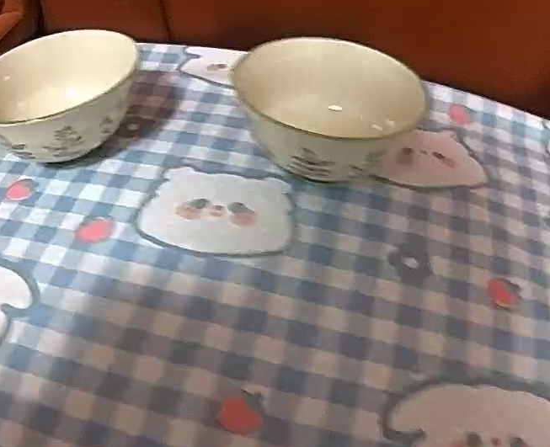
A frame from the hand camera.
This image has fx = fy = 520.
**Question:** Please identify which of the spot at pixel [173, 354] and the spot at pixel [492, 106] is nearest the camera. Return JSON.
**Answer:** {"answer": "spot at pixel [173, 354]"}

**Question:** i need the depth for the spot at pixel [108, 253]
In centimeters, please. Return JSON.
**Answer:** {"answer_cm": 30.8}

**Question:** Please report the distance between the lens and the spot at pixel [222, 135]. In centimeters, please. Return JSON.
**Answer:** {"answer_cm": 39.3}

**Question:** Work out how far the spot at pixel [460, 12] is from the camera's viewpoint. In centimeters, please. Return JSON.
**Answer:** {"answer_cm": 40.6}

